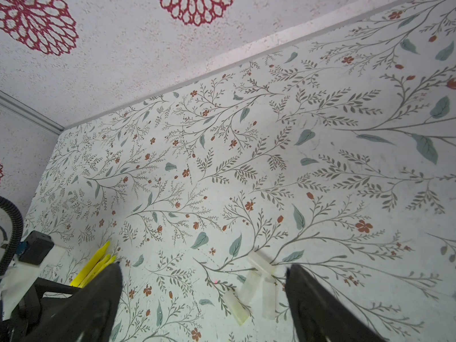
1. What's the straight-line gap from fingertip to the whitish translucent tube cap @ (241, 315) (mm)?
209 millimeters
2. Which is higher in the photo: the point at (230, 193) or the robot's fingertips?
the point at (230, 193)
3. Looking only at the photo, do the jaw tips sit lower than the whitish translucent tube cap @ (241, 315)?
no
